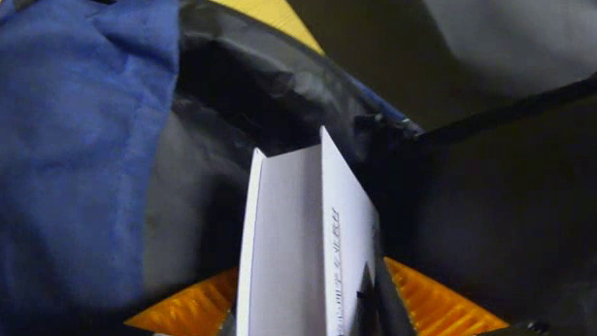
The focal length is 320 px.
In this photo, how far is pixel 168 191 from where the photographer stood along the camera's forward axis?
13.4 cm

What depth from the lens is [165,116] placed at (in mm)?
132

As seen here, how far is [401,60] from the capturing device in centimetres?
41.4

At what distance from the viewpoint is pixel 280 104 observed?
6.17 inches

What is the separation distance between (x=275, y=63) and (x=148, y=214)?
9.8cm

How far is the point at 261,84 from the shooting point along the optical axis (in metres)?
0.149

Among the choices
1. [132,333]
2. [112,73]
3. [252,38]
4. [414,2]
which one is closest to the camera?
[132,333]

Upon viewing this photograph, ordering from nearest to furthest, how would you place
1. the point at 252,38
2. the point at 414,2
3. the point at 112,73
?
the point at 112,73, the point at 252,38, the point at 414,2

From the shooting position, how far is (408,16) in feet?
1.178

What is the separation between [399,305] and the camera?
0.104m

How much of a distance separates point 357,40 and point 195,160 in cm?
35.8

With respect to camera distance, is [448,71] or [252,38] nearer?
[252,38]

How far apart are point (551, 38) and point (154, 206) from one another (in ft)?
1.755

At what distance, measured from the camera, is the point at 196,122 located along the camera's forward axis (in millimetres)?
154

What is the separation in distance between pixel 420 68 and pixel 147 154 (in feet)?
1.357

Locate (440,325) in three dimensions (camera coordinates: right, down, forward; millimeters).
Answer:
(46, 63, 86)

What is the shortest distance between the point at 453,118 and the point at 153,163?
18.45 inches

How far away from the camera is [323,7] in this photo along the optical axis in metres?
0.383

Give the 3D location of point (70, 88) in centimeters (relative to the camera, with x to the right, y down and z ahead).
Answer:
(-9.1, -3.2, 9.4)

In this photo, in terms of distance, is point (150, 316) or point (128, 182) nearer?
point (150, 316)

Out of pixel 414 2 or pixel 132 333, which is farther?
pixel 414 2

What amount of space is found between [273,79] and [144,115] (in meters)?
0.065

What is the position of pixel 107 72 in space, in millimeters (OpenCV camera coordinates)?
(-82, -43, 108)
